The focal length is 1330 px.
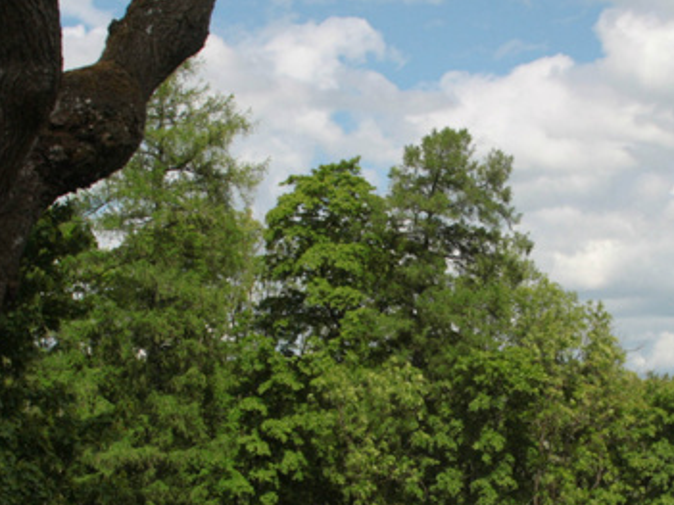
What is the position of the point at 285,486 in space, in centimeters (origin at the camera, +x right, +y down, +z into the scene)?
(-168, 762, 4311)

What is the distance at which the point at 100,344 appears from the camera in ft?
128

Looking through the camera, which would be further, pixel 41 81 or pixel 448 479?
pixel 448 479

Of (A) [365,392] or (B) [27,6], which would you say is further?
(A) [365,392]

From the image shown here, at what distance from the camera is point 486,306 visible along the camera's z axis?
1817 inches

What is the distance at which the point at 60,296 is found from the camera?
741 inches

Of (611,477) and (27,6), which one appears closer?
(27,6)

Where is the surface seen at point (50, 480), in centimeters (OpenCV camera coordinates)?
(-378, 306, 1800)

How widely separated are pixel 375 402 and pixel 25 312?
2405cm

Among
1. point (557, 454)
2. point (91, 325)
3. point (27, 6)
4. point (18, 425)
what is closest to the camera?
point (27, 6)

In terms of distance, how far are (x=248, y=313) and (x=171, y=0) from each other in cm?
3762

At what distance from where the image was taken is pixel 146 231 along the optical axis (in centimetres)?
3920

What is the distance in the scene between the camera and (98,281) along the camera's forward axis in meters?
38.3

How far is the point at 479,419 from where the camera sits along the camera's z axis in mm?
44169

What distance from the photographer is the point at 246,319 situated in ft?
141

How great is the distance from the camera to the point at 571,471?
45276mm

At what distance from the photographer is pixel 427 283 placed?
151ft

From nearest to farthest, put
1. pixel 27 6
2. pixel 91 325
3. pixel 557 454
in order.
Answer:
1. pixel 27 6
2. pixel 91 325
3. pixel 557 454

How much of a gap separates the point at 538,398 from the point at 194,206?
1310cm

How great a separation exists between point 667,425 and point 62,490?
3253 cm

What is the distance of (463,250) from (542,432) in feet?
25.4

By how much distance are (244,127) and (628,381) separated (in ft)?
55.0

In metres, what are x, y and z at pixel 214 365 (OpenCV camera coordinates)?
(-3.69, 3.47, 40.82)
